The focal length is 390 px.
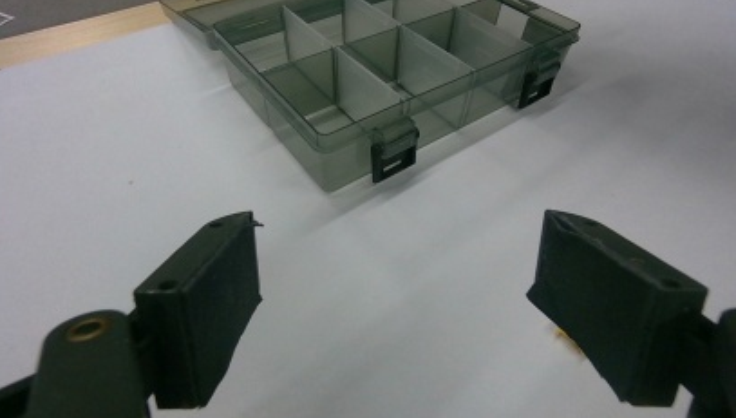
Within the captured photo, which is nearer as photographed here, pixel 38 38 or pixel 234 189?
pixel 234 189

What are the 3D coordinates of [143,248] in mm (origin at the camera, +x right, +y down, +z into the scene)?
(-107, 19, 186)

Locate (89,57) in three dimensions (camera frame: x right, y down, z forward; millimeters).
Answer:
(-206, -113, 287)

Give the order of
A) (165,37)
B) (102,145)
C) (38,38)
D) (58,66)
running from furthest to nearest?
1. (38,38)
2. (165,37)
3. (58,66)
4. (102,145)

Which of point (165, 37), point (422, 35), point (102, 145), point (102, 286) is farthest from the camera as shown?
point (165, 37)

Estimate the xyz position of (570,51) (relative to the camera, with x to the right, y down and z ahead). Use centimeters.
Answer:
(16.4, -12.7, 31.5)

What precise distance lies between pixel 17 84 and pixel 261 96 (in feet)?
0.60

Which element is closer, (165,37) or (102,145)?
(102,145)

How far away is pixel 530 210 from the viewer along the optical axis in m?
0.21

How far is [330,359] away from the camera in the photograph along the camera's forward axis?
0.16m

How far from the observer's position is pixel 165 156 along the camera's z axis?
0.23m

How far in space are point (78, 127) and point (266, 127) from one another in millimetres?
115

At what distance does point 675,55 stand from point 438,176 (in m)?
0.26

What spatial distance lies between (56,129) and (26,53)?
15.7cm

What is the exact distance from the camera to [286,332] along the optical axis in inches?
6.41

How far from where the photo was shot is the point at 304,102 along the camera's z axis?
9.30 inches

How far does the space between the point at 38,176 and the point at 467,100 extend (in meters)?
0.24

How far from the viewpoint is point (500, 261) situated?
0.19 metres

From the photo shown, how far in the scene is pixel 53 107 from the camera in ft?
0.82

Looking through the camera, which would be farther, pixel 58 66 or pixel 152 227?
pixel 58 66

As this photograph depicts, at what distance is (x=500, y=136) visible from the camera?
0.808ft

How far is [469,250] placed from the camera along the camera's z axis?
0.19 metres

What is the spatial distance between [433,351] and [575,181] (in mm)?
135
